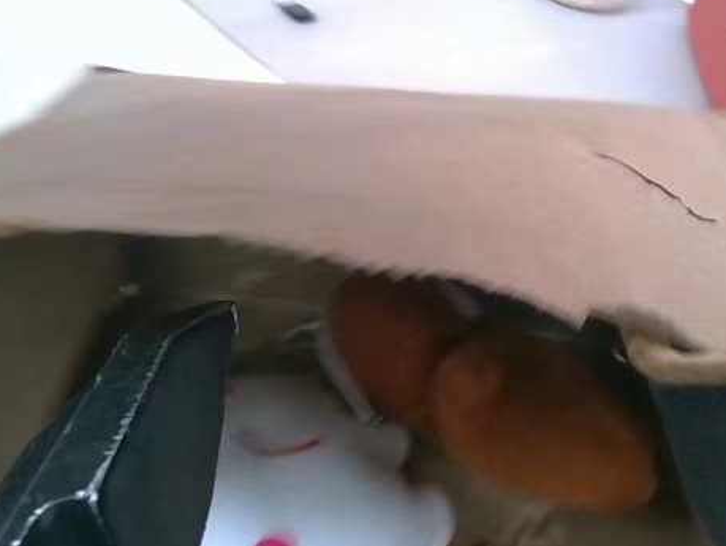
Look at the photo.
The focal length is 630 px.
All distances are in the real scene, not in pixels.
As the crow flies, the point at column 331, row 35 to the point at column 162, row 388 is 0.409 m.
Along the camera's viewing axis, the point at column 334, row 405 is 0.190 m out.
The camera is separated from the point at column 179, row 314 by 0.086 m.
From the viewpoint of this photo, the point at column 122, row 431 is 0.063 m away.
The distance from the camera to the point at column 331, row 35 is 0.438 m.
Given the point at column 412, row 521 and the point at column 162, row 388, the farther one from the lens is the point at column 412, row 521.
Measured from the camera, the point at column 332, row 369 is 0.195 m away.
